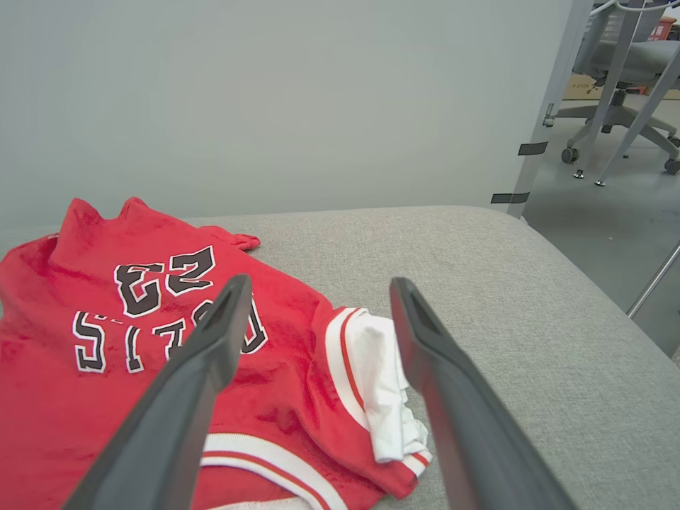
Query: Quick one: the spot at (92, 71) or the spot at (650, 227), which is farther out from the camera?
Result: the spot at (650, 227)
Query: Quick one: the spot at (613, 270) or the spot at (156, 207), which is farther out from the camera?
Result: the spot at (613, 270)
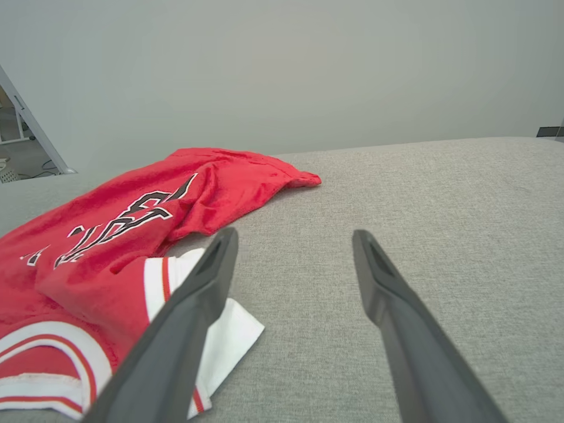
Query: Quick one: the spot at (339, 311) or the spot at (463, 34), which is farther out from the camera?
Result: the spot at (463, 34)
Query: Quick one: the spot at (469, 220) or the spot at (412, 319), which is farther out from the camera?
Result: the spot at (469, 220)
